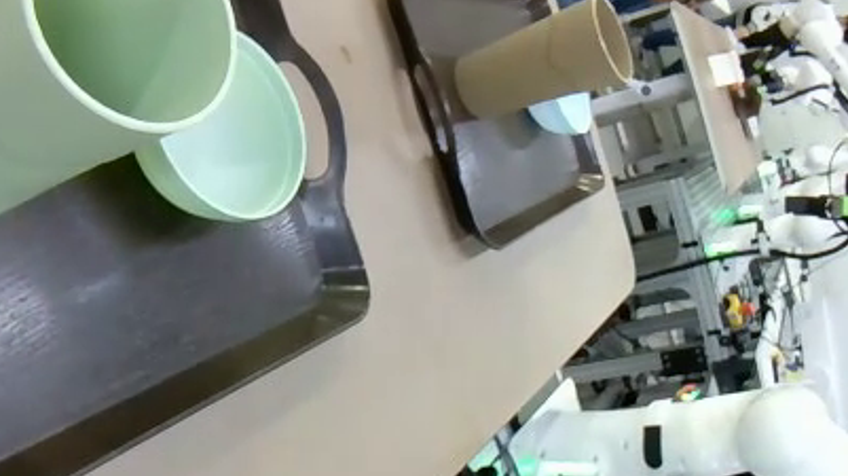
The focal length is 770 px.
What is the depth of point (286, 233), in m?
0.500
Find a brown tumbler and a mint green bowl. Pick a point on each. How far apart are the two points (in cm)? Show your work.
Brown tumbler: at (576, 49), depth ≈ 65.2 cm
Mint green bowl: at (233, 166), depth ≈ 43.5 cm
Offset in the image plane ≈ 28.7 cm
Depth offset = 65.2 − 43.5 = 21.7 cm
Straight-line distance = √(offset in the image plane² + depth offset²) = √(28.7² + 21.7²) = 36.0 cm
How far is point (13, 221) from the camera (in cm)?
33.5
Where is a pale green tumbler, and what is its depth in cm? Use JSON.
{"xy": [98, 49], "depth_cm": 28.3}
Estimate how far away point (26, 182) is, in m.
0.257
